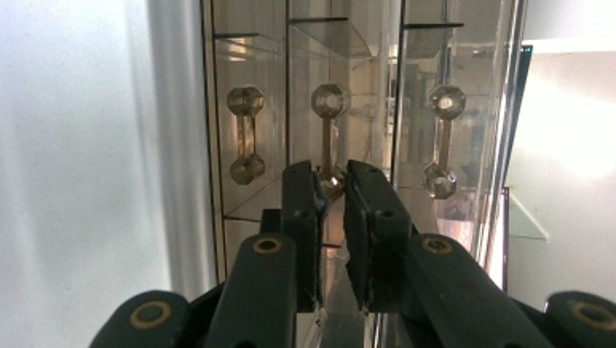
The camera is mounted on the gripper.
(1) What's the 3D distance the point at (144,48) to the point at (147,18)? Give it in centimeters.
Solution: Around 1 centimeter.
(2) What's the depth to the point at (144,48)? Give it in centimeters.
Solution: It's about 10 centimeters away.
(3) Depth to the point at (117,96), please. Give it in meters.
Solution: Estimated at 0.09 meters.
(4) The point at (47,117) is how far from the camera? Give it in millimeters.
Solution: 76 millimeters from the camera.
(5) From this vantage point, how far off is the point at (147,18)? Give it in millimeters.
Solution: I'd say 101 millimeters.
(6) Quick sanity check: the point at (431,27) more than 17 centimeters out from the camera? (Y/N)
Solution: N.
